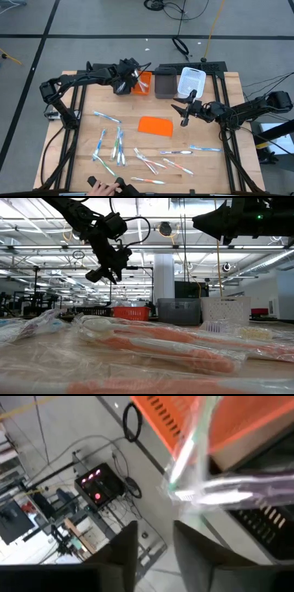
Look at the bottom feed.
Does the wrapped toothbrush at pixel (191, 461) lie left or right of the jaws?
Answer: Right, that's it.
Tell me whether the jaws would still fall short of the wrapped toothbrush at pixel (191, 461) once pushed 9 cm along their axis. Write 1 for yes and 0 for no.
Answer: 0
